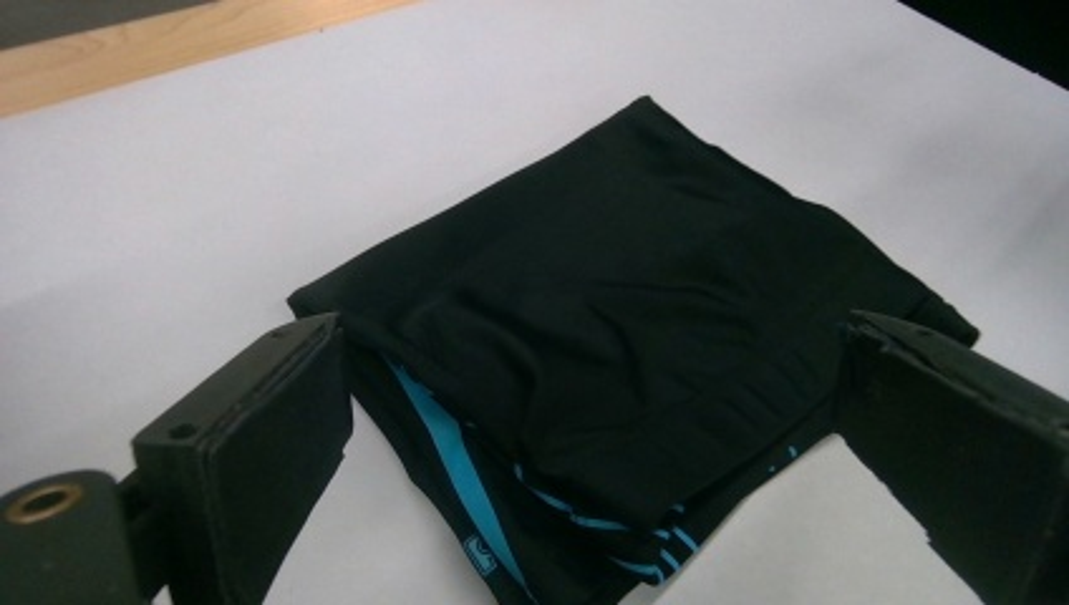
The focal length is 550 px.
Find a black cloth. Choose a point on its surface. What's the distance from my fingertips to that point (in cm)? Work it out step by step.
Where the fingertips would meet: at (581, 338), depth ≈ 11.4 cm
Black cloth: at (611, 308), depth ≈ 20.6 cm
Ahead = object depth − fingertip depth = 20.6 − 11.4 = 9.2 cm
Right of the fingertips ≈ 1.9 cm
Down from the fingertips ≈ -0.5 cm
Straight-line distance = √(ahead² + right² + down²) = √(9.2² + 1.9² + (-0.5)²) = 9.4 cm
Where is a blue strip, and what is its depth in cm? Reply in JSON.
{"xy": [442, 427], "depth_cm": 17.7}
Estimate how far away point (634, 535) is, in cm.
15.2
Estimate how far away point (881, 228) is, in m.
0.277
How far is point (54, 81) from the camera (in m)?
0.300
